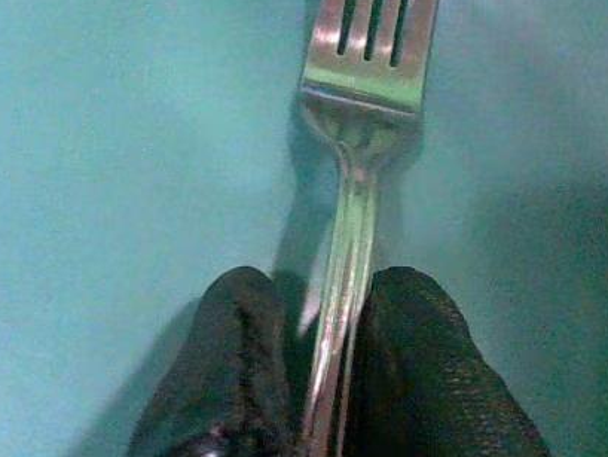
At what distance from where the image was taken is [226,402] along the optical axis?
64 mm

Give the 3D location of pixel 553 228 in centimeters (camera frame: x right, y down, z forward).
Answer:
(4.4, 0.0, 11.0)

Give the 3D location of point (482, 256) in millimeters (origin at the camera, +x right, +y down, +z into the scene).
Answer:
(31, 5, 109)

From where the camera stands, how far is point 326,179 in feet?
0.367

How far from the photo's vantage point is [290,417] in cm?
7.9

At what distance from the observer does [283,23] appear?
122mm

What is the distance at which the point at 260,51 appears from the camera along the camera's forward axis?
4.74 inches

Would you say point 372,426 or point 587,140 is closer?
point 372,426

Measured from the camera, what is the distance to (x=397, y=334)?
7.6cm

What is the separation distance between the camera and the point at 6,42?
0.112 meters

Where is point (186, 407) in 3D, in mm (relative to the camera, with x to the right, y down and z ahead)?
(-13, 19, 65)

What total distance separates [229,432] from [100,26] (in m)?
0.087

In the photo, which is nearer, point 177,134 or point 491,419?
point 491,419

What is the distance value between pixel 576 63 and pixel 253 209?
6.7cm

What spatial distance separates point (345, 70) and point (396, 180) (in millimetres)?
22

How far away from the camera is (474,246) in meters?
0.109

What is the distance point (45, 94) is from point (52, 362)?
0.162 ft

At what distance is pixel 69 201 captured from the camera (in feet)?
0.343

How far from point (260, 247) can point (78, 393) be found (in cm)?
3.9

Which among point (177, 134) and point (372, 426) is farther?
point (177, 134)
